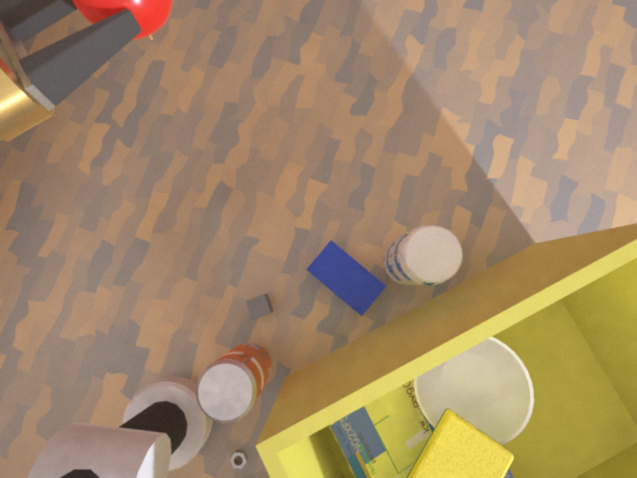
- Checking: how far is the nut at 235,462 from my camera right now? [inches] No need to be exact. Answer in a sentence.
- The nut at 235,462 sits about 19 inches away.
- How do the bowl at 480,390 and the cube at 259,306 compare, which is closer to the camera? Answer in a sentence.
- The bowl is nearer the lens.
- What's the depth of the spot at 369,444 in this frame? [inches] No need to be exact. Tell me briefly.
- Estimated at 16 inches.
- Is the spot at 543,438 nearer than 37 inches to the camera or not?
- yes
